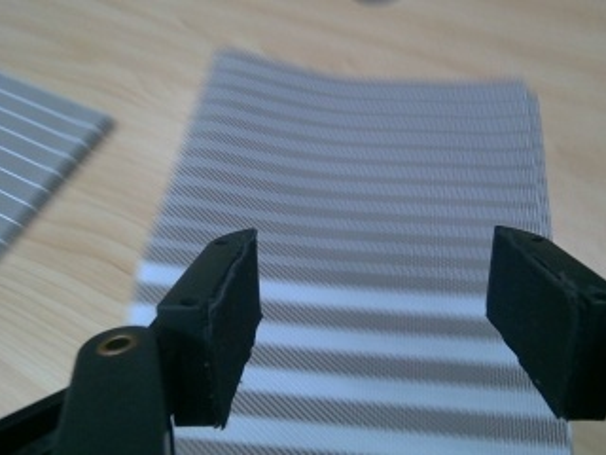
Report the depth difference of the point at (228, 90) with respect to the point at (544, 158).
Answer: 0.057 m
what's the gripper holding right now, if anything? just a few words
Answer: nothing, it's empty
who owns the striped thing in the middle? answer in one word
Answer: unknown
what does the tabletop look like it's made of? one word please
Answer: wood
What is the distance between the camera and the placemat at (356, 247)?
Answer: 0.233 m
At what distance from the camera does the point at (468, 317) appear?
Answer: 0.208 m
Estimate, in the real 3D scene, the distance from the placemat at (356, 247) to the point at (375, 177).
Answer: 0.048 m
